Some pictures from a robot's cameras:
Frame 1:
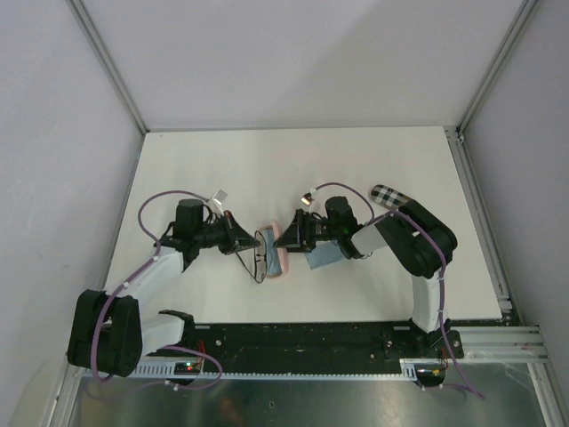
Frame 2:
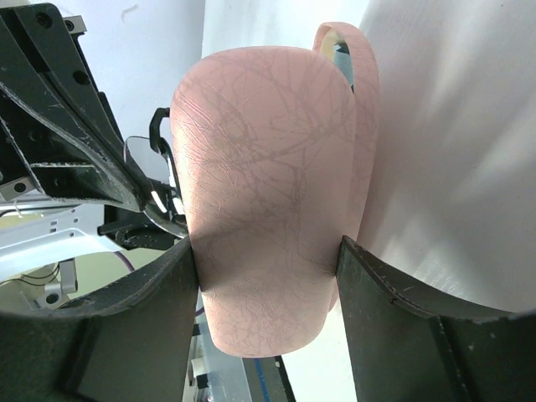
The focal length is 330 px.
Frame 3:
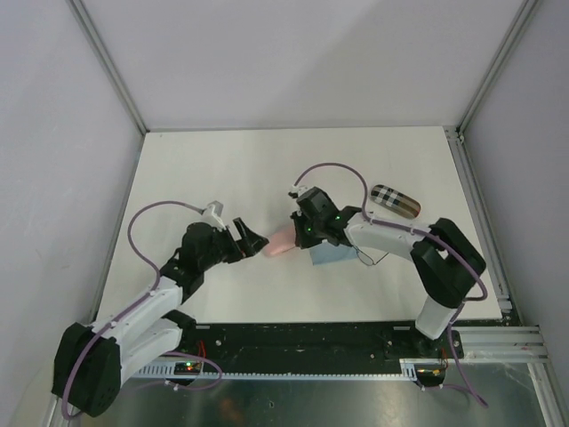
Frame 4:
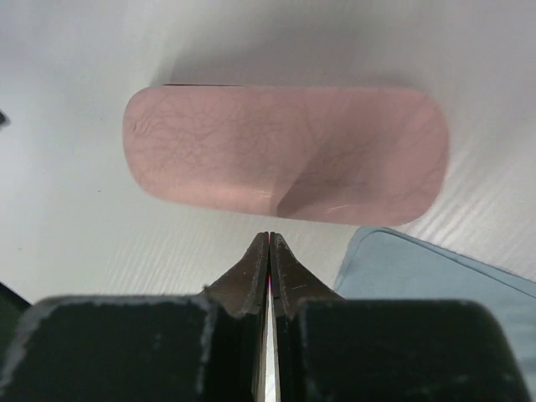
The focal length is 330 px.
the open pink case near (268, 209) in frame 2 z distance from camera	12.2 cm.
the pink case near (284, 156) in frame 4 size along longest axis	15.6 cm.
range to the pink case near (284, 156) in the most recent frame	14.7 cm.
